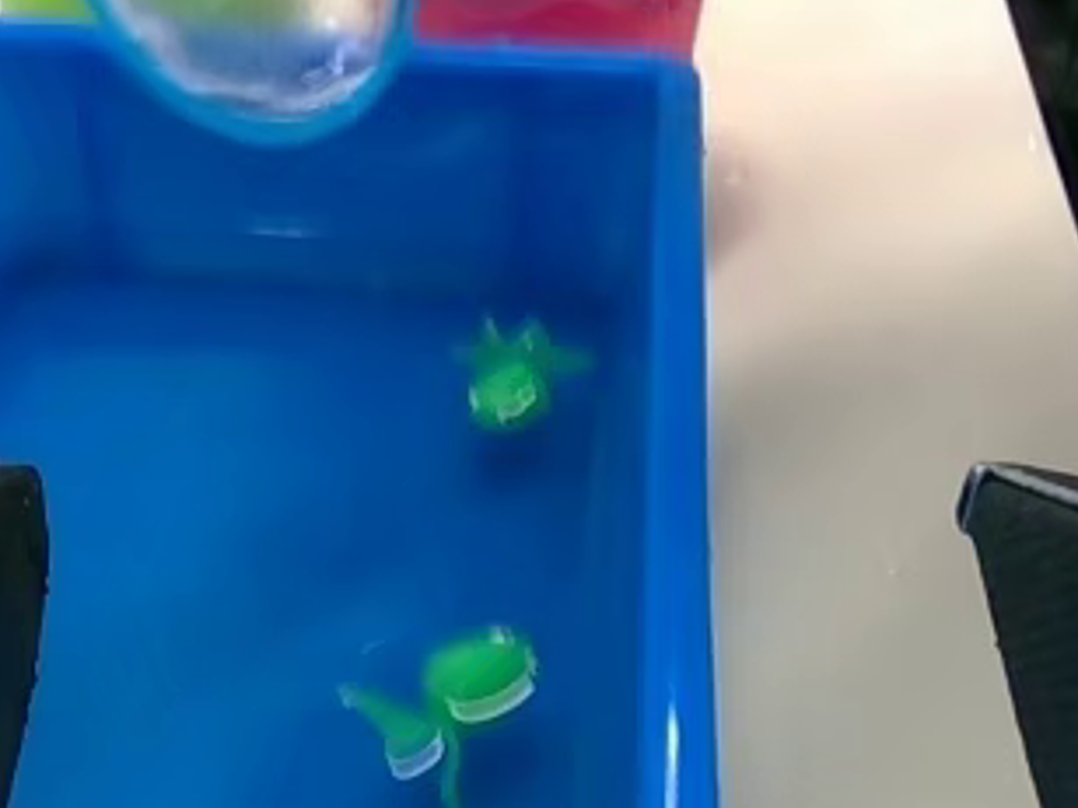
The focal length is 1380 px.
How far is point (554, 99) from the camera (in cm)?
31.8
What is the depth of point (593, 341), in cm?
35.9
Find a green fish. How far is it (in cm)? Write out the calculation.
Position in the image: (477, 676)
Edges: (389, 768), (534, 664)
Size in pixels = √((534 − 389)² + (768 − 664)²) = 178 px
True size ≈ 3.4 cm
Distance = focal length × true size / size in pixels = 1380 × 3.4 / 178 = 26.4 cm
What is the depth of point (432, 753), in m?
0.26
